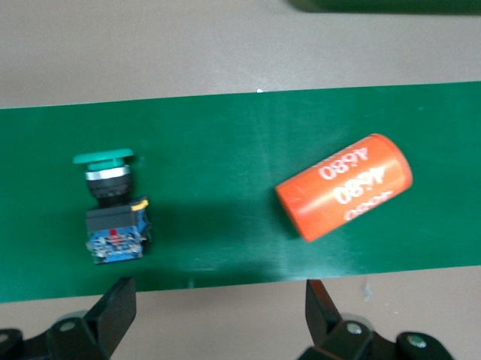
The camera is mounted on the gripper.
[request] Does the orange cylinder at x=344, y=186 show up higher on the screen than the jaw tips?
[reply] yes
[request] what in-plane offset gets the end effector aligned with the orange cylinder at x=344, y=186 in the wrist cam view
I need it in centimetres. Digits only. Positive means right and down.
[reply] [8.0, -5.2]
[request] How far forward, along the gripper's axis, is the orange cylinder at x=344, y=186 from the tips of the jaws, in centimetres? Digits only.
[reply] 3.9
